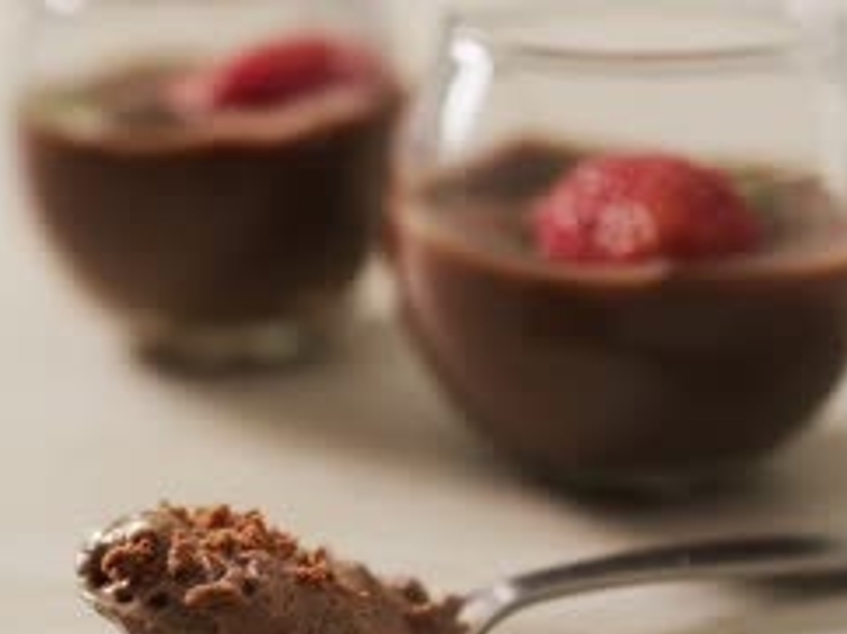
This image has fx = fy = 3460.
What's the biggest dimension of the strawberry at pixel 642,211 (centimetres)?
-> 3.1 centimetres
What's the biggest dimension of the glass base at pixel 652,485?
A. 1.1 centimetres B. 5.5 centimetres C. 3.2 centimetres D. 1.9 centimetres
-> C
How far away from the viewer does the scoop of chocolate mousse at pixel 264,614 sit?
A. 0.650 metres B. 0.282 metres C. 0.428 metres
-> C
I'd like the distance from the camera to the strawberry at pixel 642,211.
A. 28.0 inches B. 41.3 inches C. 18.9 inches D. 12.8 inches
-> C
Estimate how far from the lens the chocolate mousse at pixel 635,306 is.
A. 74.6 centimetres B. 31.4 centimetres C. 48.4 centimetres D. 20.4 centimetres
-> C
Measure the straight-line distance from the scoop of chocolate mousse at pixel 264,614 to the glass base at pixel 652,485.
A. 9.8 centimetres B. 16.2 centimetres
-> A
